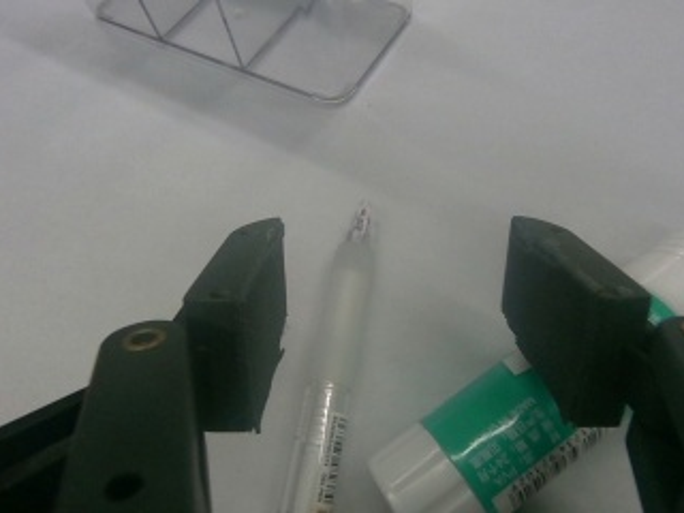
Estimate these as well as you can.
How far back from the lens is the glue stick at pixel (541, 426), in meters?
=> 0.089m.
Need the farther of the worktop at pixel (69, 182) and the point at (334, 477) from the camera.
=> The worktop at pixel (69, 182).
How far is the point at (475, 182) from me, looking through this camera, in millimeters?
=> 145mm.
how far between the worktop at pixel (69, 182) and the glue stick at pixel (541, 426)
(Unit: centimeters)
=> 16.3cm.
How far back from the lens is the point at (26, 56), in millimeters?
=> 196mm.
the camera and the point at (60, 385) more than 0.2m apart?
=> No.
